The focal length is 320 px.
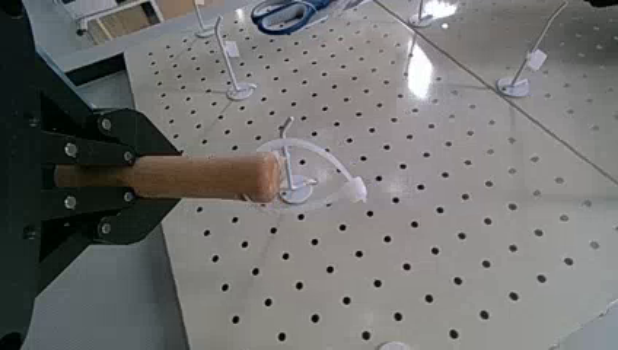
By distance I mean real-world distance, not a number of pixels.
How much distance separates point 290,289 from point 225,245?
2.97 inches

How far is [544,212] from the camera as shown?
0.915 ft

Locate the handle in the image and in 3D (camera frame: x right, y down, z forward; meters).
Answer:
(197, 178), at (-0.038, 0.001, 0.107)

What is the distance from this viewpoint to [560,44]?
0.40m

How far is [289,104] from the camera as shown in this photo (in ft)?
1.28

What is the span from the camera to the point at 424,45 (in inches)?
16.79

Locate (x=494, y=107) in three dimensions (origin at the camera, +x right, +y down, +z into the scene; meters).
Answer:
(0.208, -0.079, 0.353)

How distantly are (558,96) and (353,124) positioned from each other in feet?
0.77

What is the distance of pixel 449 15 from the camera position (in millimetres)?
460

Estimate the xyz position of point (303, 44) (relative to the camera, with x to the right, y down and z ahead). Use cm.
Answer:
(-0.9, -19.3, 45.7)

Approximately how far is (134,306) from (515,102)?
0.45 meters

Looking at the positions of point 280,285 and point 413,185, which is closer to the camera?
point 280,285

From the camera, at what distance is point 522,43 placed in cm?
40.9

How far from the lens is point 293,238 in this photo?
0.947 feet

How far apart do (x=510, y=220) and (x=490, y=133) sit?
0.10 meters

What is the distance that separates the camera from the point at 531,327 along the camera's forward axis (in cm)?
23.0

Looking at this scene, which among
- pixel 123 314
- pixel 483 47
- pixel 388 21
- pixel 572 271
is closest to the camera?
pixel 572 271

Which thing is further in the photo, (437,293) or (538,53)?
(538,53)
